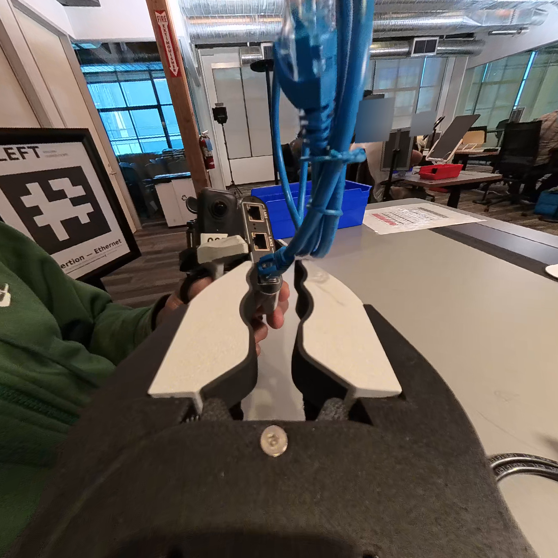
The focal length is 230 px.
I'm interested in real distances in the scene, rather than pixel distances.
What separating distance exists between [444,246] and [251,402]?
50.1 cm

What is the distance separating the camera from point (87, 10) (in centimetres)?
289.6

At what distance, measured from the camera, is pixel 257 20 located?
152.07 inches

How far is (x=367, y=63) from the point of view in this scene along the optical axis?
0.07m

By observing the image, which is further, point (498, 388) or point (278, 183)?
point (278, 183)

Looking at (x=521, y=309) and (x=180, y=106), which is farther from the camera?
(x=180, y=106)

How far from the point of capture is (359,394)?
0.06 meters

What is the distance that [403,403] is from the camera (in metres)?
0.06

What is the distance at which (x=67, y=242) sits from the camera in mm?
505

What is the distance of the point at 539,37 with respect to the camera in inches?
178.82

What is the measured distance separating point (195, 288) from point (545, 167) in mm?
4429

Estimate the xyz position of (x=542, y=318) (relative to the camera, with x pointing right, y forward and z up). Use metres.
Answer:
(0.335, 0.298, -0.050)

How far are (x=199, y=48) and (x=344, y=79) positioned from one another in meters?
6.91

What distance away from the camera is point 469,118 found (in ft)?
7.71

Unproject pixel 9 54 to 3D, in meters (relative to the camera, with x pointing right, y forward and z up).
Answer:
(-2.290, 1.987, 1.908)

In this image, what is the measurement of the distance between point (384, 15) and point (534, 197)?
13.105 feet

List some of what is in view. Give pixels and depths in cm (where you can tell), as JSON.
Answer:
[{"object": "paper sheet", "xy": [423, 217], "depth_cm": 66.2}, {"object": "blue plug", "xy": [271, 265], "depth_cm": 14.3}, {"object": "switch", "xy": [256, 229], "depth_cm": 17.0}, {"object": "blue bin", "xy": [347, 205]}, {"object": "green sleeve", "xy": [123, 325], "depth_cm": 30.6}]

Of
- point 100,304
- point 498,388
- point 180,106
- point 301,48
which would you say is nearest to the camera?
point 301,48
